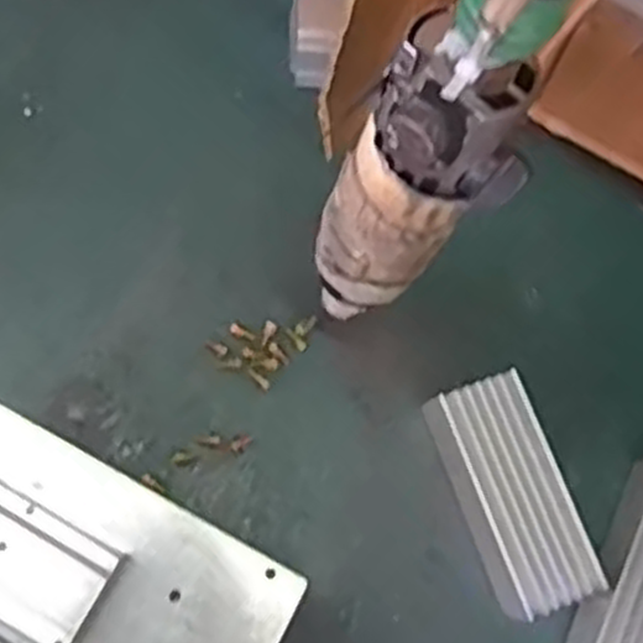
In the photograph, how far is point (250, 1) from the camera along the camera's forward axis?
1.583ft

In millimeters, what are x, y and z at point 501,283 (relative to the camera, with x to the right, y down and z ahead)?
(91, -20, 465)

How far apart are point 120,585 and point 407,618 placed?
0.134 meters

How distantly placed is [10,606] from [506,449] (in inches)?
8.52

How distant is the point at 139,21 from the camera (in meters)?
0.469

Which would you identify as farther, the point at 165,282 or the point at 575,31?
the point at 575,31

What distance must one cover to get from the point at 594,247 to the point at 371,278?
19.4cm

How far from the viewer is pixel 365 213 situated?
299 millimetres

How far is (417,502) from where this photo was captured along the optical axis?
1.406 feet

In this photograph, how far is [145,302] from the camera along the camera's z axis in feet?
1.411

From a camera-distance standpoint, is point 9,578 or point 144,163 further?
point 144,163

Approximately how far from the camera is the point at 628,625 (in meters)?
0.400

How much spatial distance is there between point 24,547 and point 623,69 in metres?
0.387

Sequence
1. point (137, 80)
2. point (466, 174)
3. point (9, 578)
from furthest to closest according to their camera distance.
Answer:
point (137, 80), point (9, 578), point (466, 174)

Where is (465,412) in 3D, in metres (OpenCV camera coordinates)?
(0.064, 0.040, 0.411)

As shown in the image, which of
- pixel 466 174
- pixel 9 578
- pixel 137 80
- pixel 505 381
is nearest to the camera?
pixel 466 174

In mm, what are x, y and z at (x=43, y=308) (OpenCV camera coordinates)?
(-134, -6, 426)

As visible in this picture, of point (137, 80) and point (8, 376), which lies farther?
point (137, 80)

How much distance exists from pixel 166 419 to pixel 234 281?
7.3 centimetres

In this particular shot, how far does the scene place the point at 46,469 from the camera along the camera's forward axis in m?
0.355

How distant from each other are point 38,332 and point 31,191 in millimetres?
73

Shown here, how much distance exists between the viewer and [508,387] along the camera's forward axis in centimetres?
41.3

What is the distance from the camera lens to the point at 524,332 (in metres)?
0.463
